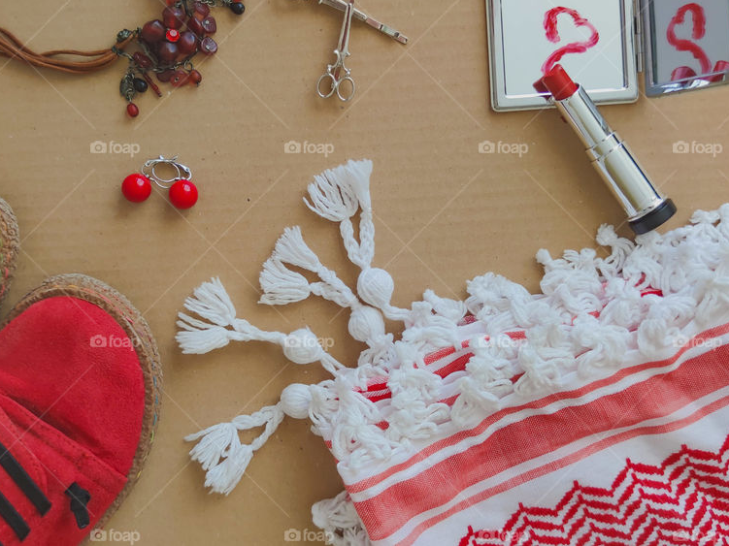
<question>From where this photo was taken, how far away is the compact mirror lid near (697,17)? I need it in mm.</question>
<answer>388 mm</answer>
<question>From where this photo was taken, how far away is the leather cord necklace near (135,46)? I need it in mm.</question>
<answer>422 mm</answer>
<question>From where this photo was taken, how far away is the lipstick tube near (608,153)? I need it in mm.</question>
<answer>390 mm</answer>
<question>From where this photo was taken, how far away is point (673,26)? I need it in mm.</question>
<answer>396 mm</answer>
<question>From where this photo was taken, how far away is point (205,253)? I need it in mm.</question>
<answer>421 mm</answer>
